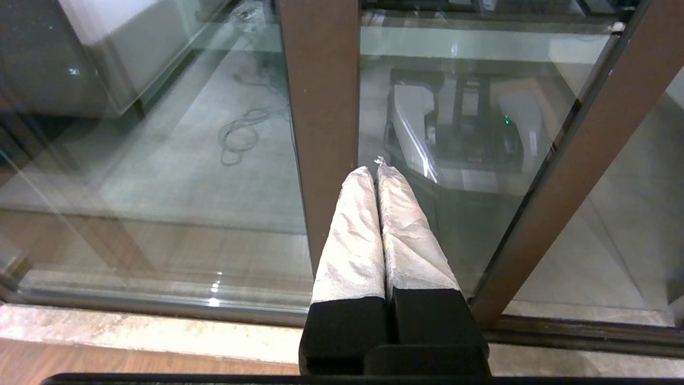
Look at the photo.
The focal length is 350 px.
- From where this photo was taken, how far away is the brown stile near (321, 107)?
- 40.2 centimeters
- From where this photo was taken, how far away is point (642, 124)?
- 46.9 centimeters
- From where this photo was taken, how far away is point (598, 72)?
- 42.7 centimeters
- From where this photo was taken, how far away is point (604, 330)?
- 93.3 centimeters
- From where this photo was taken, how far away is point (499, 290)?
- 83.5 centimeters
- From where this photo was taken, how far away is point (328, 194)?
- 51.2 centimeters
